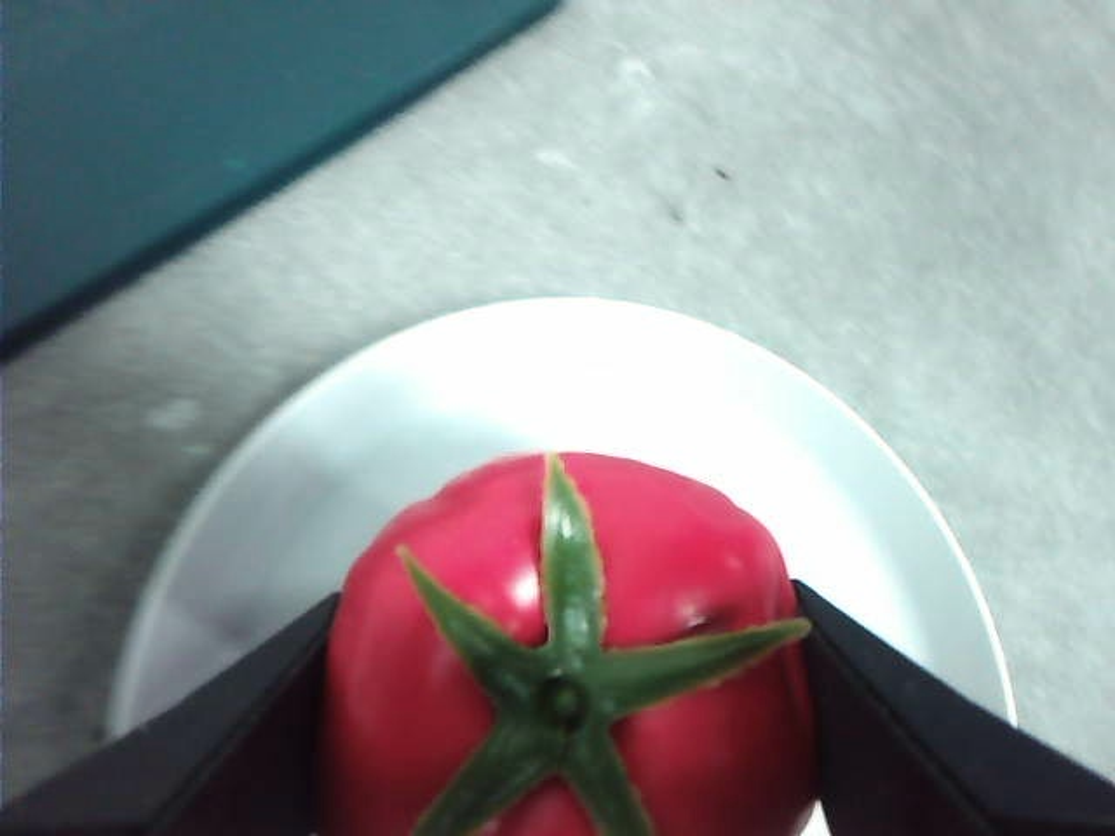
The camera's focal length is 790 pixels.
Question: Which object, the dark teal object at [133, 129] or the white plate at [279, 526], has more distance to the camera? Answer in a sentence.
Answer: Measured from the camera, the farther of the dark teal object at [133, 129] and the white plate at [279, 526] is the dark teal object.

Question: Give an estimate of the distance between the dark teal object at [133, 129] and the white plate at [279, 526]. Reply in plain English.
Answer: Straight-line distance, the dark teal object at [133, 129] to the white plate at [279, 526]: 11.6 cm.

